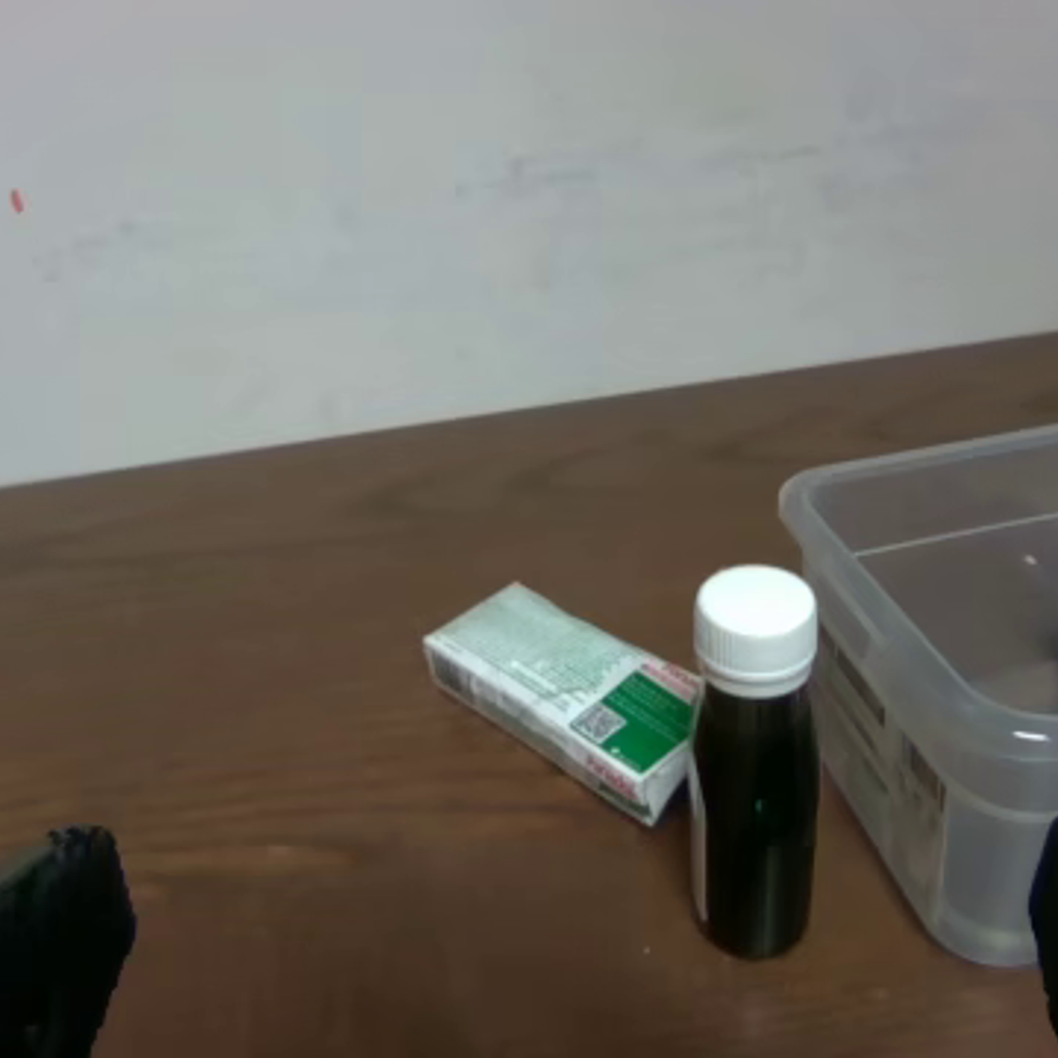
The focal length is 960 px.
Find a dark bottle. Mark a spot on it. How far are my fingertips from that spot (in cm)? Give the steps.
Where the fingertips would meet: at (549, 868), depth ≈ 9.5 cm
Dark bottle: at (756, 612), depth ≈ 22.7 cm
Ahead = object depth − fingertip depth = 22.7 − 9.5 = 13.2 cm
Right of the fingertips ≈ 4.8 cm
Down from the fingertips ≈ -1.4 cm
Total distance = √(ahead² + right² + down²) = √(13.2² + 4.8² + (-1.4)²) = 14.1 cm
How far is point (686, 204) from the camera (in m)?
0.575
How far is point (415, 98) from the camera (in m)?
0.526
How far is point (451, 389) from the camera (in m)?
0.613
